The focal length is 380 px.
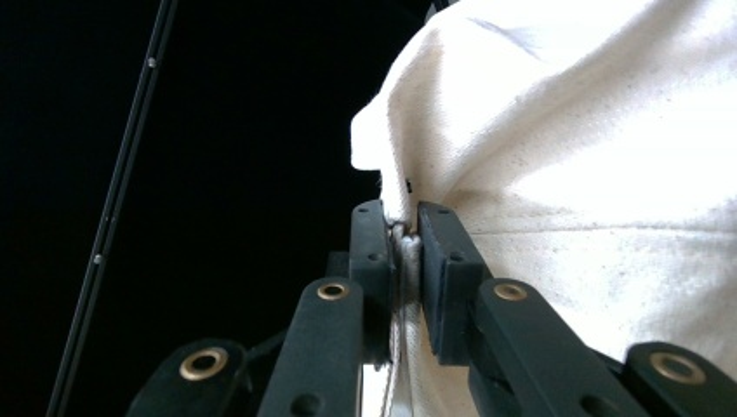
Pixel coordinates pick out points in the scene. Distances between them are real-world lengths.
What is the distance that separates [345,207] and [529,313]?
4.034 ft

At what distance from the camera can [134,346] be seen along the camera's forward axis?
1008mm

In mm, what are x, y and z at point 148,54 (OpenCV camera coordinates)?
(-554, -388, 948)

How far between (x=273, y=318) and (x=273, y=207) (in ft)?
1.170

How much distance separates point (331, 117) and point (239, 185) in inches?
14.44

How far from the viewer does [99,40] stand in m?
0.899

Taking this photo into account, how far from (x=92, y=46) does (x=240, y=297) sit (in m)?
0.754

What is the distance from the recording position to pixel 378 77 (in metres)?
1.307

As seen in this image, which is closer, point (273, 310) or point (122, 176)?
point (122, 176)

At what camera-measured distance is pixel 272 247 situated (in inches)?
46.19

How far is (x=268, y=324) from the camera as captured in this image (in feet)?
3.920

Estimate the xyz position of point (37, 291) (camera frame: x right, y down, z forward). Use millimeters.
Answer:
(-786, 198, 892)

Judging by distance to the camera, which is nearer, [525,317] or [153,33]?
[525,317]

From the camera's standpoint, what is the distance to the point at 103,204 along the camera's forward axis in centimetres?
93.8

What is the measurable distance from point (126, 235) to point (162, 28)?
540 millimetres

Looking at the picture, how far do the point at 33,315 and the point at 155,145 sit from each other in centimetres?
49.2

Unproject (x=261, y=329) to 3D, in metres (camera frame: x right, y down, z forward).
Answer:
(-0.334, 0.382, 1.186)

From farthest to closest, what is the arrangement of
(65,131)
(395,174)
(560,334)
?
1. (65,131)
2. (395,174)
3. (560,334)

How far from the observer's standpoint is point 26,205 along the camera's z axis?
34.05 inches

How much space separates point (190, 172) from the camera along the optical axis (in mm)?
1033

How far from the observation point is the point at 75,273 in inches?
36.43

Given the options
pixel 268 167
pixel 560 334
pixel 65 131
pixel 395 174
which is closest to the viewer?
pixel 560 334
